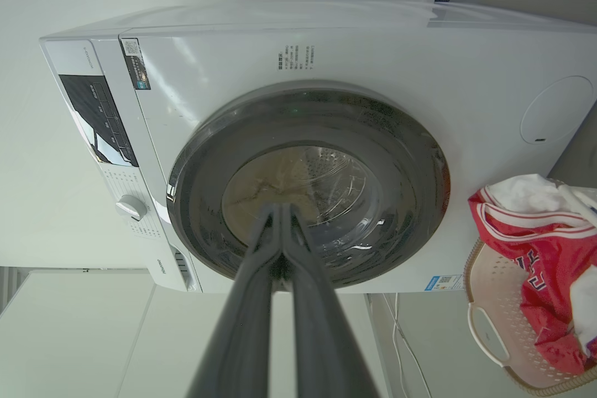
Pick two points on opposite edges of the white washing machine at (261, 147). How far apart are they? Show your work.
True span: about 80.8 cm
Endpoints: (89, 147), (565, 147)
Apparent span = 565 - 89 = 476 px
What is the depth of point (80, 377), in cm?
118.6
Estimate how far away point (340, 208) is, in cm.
58.2
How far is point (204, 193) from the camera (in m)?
0.462
